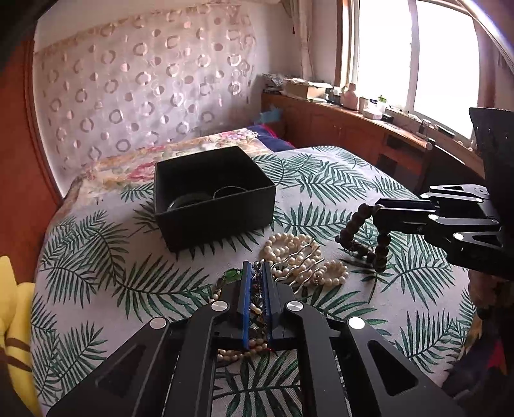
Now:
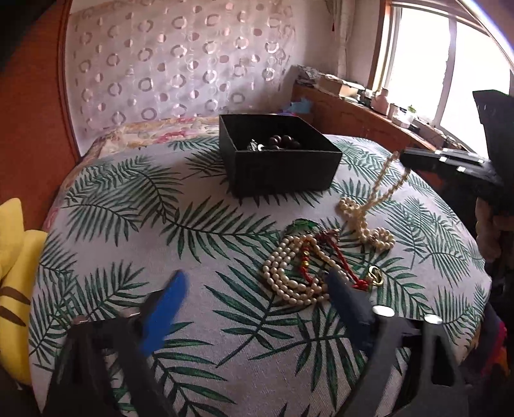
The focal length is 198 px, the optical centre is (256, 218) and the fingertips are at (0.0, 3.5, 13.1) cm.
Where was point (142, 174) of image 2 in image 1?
[98, 234]
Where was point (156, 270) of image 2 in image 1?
[111, 329]
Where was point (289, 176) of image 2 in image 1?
[218, 224]
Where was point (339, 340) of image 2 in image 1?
[270, 391]
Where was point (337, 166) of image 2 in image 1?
[274, 199]
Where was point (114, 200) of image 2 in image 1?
[78, 263]
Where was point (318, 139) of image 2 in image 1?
[255, 173]
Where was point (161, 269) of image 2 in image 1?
[115, 329]
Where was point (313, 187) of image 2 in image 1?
[250, 227]
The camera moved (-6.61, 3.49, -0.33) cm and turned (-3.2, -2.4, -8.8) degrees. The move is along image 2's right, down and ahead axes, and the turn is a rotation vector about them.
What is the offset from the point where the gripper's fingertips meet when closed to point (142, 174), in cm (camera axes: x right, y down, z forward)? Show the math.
Match in image 1: (98, 234)
Lens distortion: too large to triangulate
Depth by eye ≈ 23.1 cm
Right of the camera ≈ -15.5 cm
Down from the camera ≈ -5.9 cm
From the fingertips = (right, down, depth) − fingertips = (-15.5, -5.9, 23.1) − (0.0, 3.5, 13.1) = (-15.5, -9.4, 10.0) cm
Between the fingers? no
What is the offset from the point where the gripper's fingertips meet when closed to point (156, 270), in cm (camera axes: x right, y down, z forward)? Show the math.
Match in image 1: (111, 329)
Lens distortion: too large to triangulate
Depth by eye ≈ 14.2 cm
Right of the camera ≈ -8.2 cm
Down from the camera ≈ 4.2 cm
From the fingertips = (right, down, depth) − fingertips = (-8.2, 4.2, 14.2) − (0.0, 3.5, 13.1) = (-8.2, 0.7, 1.1) cm
Between the fingers? no
